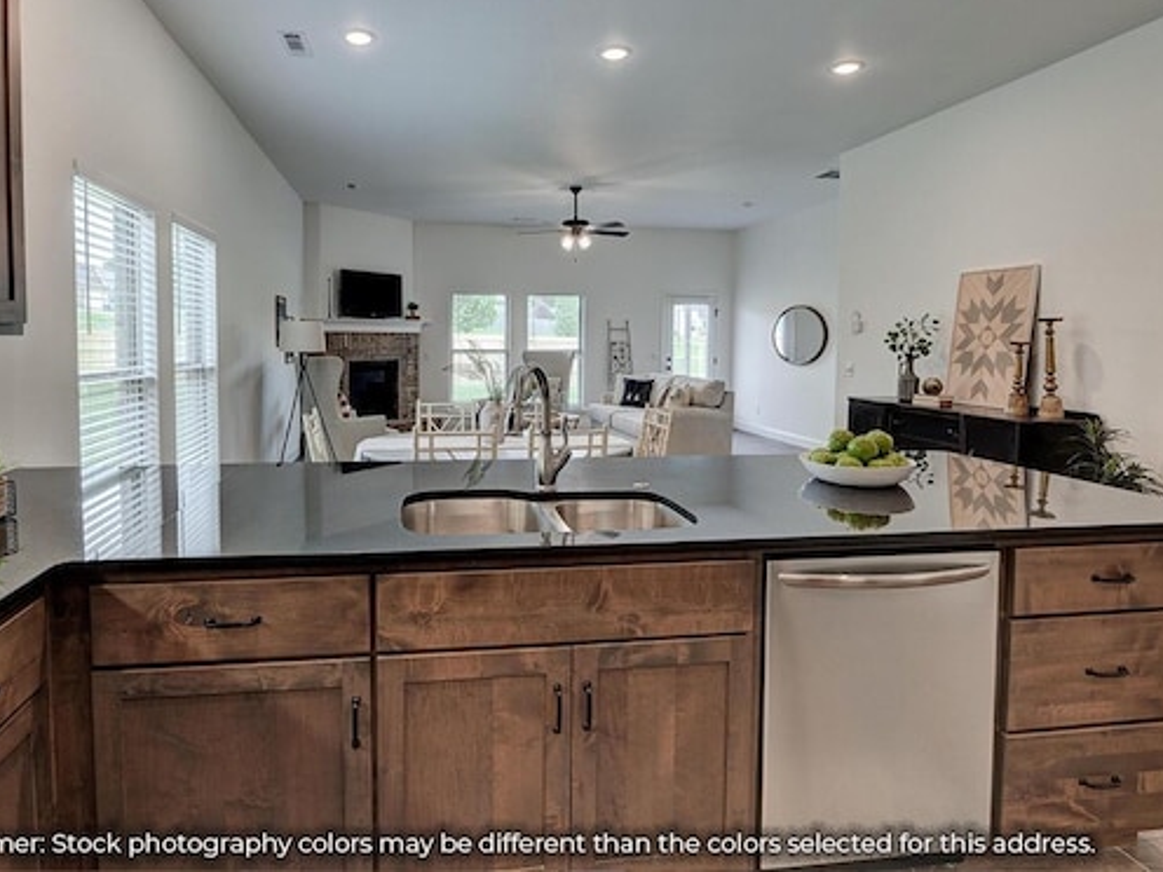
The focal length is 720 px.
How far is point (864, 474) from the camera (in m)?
2.031
